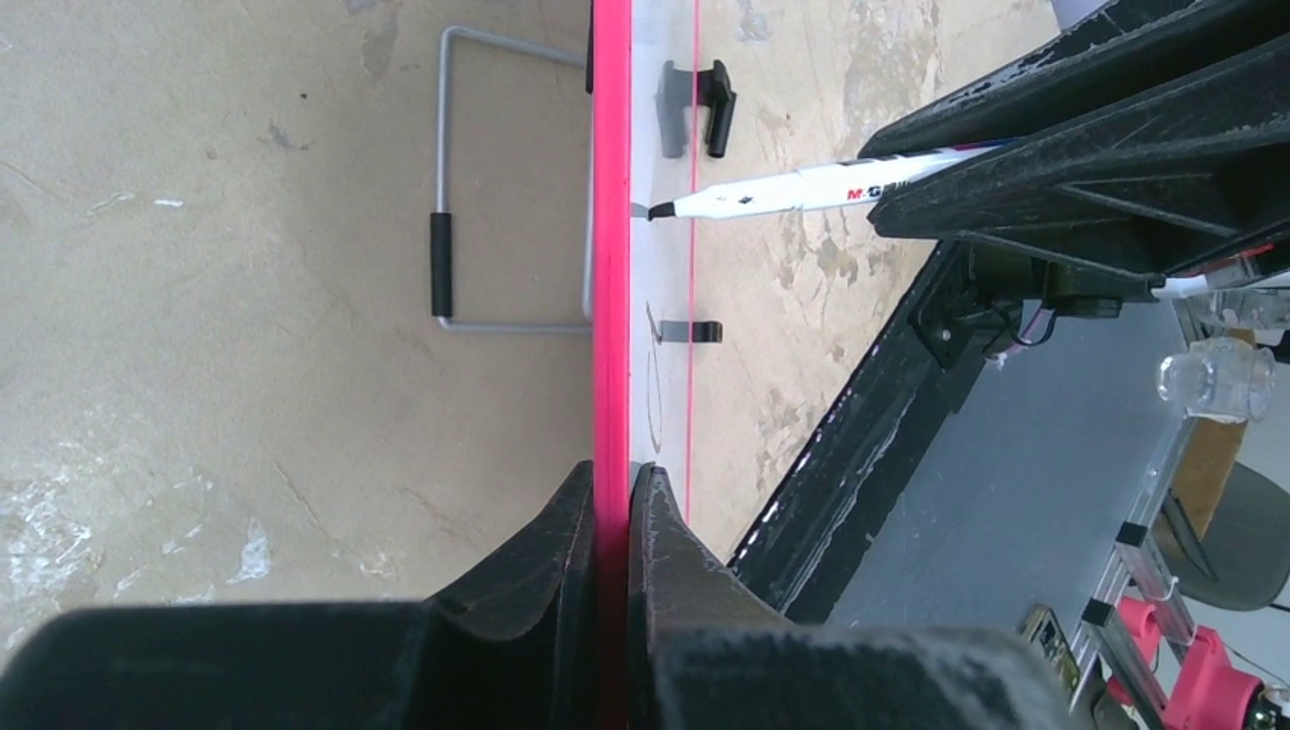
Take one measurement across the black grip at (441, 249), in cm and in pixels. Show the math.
Actual size ≈ 5.2 cm
Endpoints: (441, 213), (441, 315)
Size in the image = 315 - 213 = 102 px
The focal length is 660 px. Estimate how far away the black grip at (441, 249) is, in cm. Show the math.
Distance from the camera = focal length · actual size / size in the image = 660 · 5.2 / 102 = 33.6 cm
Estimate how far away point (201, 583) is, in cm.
28.9
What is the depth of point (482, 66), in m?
0.339
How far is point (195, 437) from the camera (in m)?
0.284
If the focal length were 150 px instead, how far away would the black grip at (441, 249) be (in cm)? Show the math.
Distance from the camera = focal length · actual size / size in the image = 150 · 5.2 / 102 = 7.6 cm
